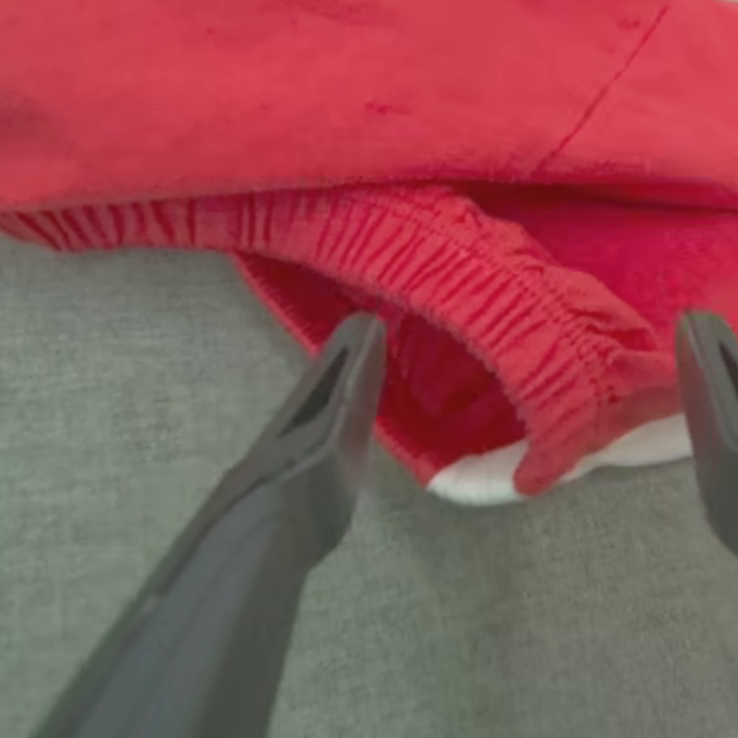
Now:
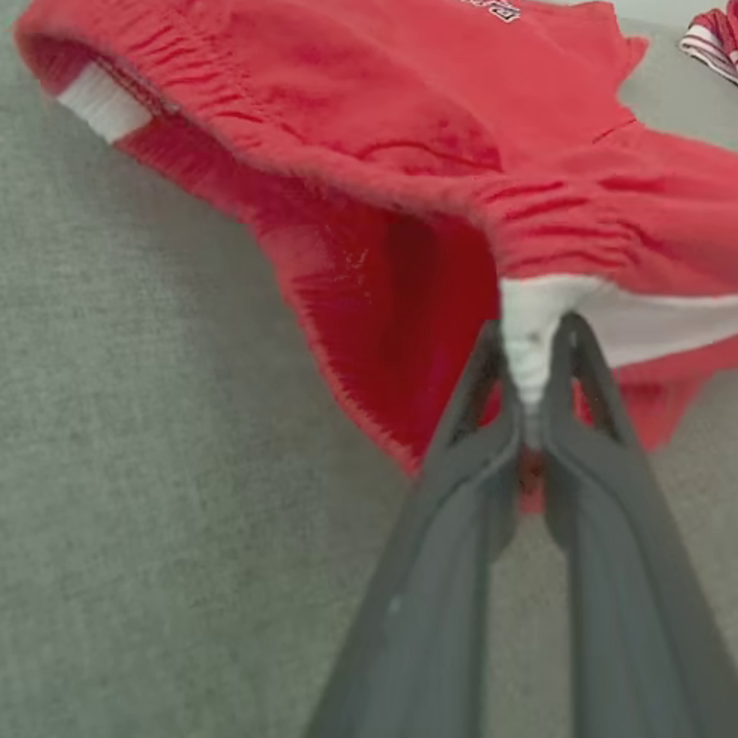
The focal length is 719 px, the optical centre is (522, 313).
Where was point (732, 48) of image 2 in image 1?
out of view
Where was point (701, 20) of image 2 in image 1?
out of view
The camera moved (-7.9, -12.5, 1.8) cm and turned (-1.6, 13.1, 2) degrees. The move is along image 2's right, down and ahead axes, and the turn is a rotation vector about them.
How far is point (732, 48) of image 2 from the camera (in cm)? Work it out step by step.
Match in image 1: out of view, so can't triangulate
Estimated depth ≈ 48.1 cm
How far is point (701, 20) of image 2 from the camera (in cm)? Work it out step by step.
Match in image 1: out of view, so can't triangulate
Estimated depth ≈ 49.9 cm
